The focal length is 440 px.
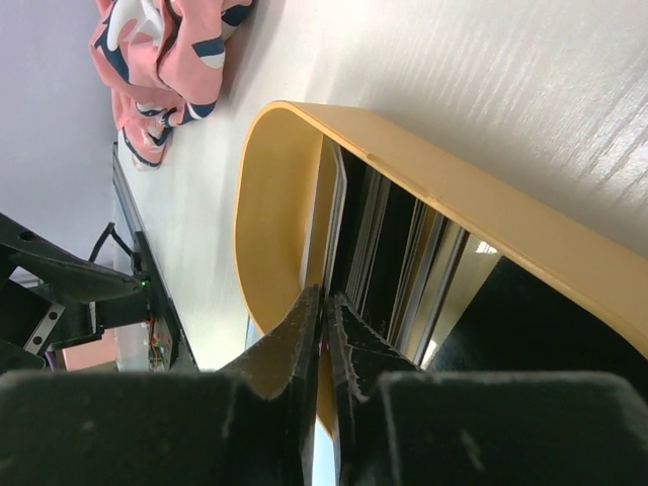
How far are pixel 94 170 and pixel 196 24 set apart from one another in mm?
611

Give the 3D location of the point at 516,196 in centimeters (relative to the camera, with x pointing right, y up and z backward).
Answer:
(5.5, 1.3, -12.5)

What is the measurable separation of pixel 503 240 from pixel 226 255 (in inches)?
10.93

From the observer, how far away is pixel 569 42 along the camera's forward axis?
11.5 centimetres

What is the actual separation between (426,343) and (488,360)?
0.024m

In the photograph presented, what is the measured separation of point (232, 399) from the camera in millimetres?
38

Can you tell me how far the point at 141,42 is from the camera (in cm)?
28.0

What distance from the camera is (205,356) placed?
0.431m

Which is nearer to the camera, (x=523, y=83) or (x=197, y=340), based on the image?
(x=523, y=83)

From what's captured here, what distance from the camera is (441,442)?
0.031m

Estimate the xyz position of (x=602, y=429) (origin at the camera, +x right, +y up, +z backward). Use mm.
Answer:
(20, -14, -31)

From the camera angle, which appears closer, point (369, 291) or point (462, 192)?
point (462, 192)

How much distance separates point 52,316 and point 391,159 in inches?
11.87

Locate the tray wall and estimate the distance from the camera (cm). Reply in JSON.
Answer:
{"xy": [548, 253], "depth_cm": 9.5}

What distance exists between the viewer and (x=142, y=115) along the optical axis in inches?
15.26

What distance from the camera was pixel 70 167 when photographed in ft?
2.370

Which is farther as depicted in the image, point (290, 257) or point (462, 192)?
point (290, 257)

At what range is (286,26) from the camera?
233 mm
